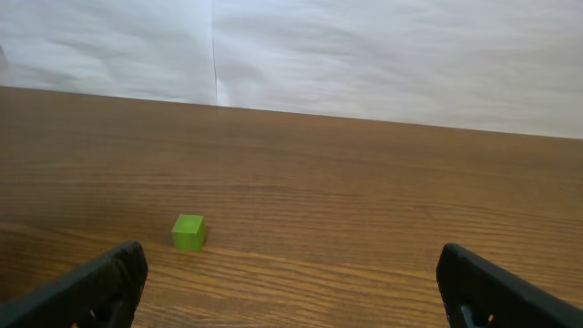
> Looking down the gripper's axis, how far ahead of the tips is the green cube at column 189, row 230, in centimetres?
16.5cm more.
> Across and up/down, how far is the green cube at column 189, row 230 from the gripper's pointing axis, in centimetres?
It's 10.8cm to the left and 13.0cm down in the gripper's frame.
